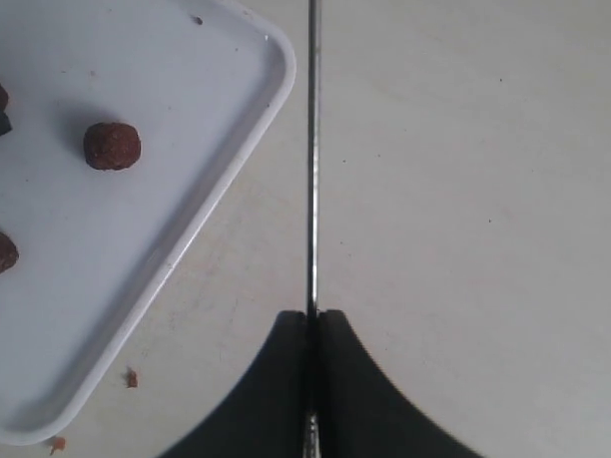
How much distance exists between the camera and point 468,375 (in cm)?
27.0

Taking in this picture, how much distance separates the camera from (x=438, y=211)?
0.916 feet

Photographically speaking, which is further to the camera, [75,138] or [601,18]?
[601,18]

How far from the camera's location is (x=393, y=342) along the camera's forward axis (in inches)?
10.63

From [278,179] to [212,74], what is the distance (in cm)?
7.2

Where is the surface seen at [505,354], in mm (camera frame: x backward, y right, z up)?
(-271, 109, -68)

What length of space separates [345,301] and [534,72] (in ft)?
0.580

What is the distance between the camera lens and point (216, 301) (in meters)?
0.268

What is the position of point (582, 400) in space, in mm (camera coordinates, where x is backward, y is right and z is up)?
(-270, 149, -92)

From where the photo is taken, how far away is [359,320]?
270 mm

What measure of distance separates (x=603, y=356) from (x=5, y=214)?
332 mm

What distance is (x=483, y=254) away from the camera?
277 mm

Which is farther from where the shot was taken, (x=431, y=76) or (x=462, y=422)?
(x=431, y=76)

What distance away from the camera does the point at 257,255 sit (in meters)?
0.272

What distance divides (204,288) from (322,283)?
0.212ft

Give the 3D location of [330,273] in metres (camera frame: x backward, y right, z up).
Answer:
(-0.273, 0.014, -0.025)

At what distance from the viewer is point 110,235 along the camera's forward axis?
10.53 inches

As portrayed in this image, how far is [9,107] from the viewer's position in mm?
272

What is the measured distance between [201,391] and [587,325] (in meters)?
0.213

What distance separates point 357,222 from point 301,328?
0.176 m
